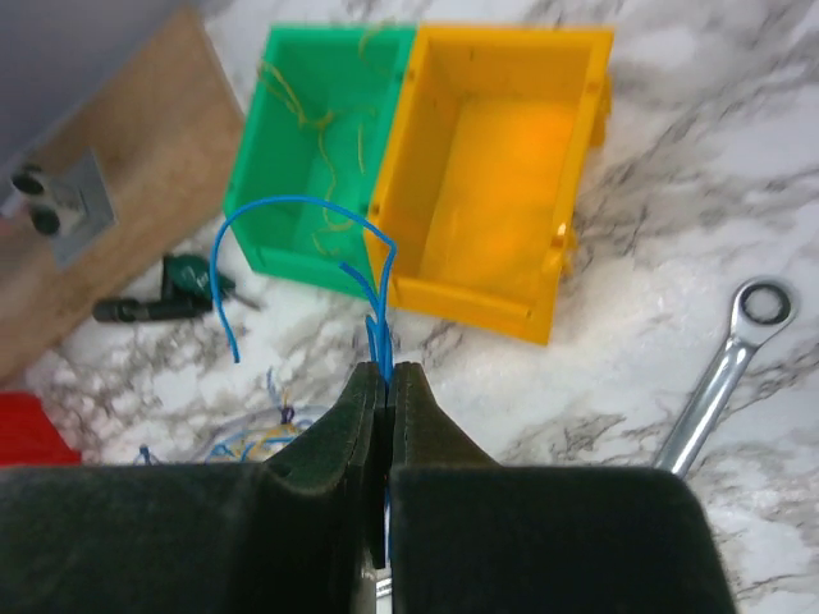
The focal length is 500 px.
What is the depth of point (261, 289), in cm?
44.2
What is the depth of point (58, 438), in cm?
51.6
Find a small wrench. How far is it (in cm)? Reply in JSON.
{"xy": [755, 326], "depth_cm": 28.8}
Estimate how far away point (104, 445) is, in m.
0.497
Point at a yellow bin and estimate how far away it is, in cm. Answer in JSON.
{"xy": [502, 111], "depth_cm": 36.9}
